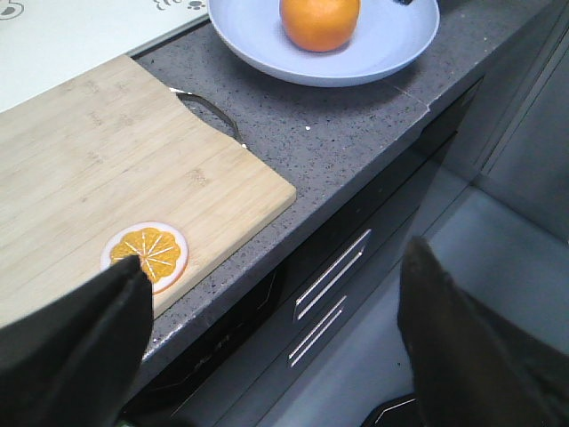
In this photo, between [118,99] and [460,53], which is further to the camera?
[460,53]

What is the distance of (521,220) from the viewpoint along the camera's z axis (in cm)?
140.6

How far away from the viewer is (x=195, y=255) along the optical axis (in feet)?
1.025

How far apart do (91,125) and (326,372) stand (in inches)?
35.34

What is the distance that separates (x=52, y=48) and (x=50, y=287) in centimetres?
28.7

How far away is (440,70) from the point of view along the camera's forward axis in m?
0.460

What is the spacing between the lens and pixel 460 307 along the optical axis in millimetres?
85

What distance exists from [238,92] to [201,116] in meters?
0.048

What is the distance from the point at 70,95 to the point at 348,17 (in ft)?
0.894

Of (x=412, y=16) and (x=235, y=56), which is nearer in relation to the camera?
(x=235, y=56)

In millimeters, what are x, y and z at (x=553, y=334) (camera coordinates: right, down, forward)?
(726, 382, 1189)

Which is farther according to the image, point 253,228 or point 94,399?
point 253,228

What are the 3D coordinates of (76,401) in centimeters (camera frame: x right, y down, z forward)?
(-3.6, 3.6, 7.6)

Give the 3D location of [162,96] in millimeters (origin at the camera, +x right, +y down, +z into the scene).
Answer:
(-115, -91, 409)

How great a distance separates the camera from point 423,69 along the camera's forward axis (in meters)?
0.460

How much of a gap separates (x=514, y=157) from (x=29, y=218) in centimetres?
123.8

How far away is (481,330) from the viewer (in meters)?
0.078

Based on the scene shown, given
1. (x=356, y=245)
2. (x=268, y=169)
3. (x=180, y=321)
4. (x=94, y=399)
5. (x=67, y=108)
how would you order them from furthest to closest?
(x=356, y=245), (x=67, y=108), (x=268, y=169), (x=180, y=321), (x=94, y=399)

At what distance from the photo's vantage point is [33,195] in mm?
341

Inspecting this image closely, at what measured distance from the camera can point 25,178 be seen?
1.149ft

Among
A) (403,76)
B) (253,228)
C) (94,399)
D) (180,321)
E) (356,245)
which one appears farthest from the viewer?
(356,245)

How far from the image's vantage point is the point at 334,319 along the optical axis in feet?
2.892

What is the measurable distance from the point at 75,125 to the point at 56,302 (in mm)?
345
